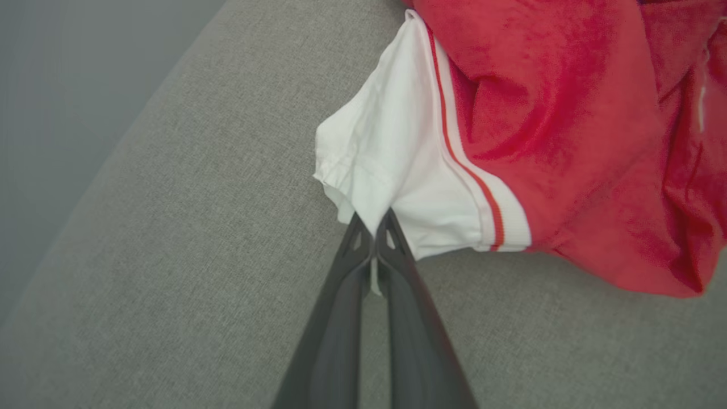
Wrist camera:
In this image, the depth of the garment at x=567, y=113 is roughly 0.128 metres.
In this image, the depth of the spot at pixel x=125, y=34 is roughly 0.338 metres.
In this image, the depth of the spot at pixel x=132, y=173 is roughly 0.204 metres.
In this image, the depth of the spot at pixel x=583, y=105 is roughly 0.126 metres.
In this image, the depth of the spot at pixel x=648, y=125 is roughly 0.123 metres.
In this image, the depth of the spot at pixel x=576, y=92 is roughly 0.128 metres.
